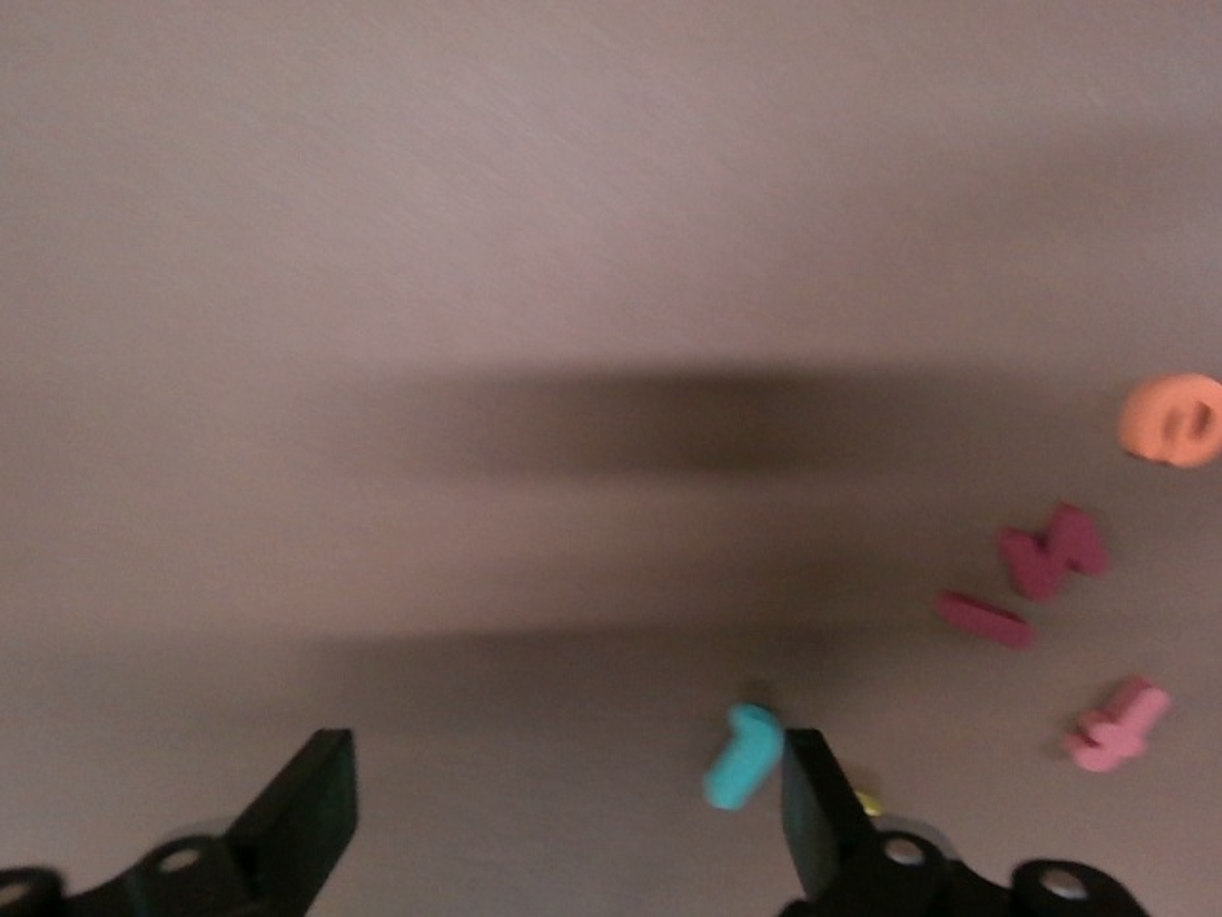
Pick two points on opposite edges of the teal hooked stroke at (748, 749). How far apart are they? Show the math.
Physical size ≈ 3.6 cm
Opposite edges: (727, 810), (764, 707)
Size in the image = √((764 - 727)² + (810 - 707)²) = 109 px
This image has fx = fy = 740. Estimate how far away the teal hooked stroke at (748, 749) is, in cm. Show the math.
Depth = focal length × physical size / size in the image = 740 × 3.6 / 109 = 24.4 cm
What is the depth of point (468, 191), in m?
0.19
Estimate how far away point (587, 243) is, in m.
0.20
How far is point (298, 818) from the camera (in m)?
0.12
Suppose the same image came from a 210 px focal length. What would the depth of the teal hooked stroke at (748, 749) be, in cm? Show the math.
Depth = focal length × physical size / size in the image = 210 × 3.6 / 109 = 6.9 cm
